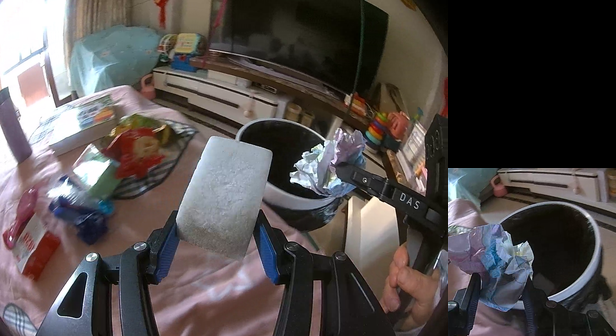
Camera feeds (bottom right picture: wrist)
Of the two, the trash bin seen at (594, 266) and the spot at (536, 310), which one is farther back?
The trash bin seen at (594, 266)

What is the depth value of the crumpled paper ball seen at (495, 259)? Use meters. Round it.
0.11m

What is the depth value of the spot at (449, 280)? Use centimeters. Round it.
24cm

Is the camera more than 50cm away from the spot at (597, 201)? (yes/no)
Yes

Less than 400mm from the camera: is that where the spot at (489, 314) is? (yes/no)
Yes

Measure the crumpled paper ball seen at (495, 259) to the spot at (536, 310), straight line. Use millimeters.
52mm

